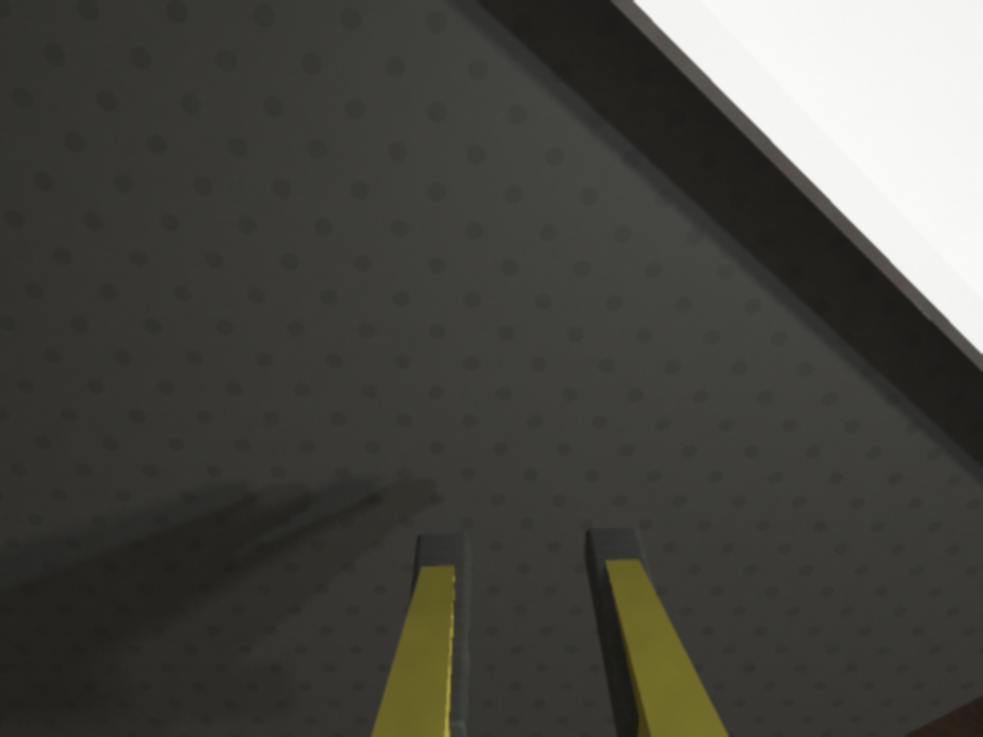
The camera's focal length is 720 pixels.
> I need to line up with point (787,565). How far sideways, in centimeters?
The arm's lateral step to align the jaws with point (787,565) is 8.0 centimeters right.
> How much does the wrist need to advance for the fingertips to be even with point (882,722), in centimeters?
To be level with point (882,722), the gripper must still advance 5.2 centimeters.
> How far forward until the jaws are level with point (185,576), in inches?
Along the tool axis, point (185,576) sits beyond the tool tip by 2.0 inches.
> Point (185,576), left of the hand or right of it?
To reach point (185,576), the hand has to go left.
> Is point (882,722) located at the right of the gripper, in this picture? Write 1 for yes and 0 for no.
1
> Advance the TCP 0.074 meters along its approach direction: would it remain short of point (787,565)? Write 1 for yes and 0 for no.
0
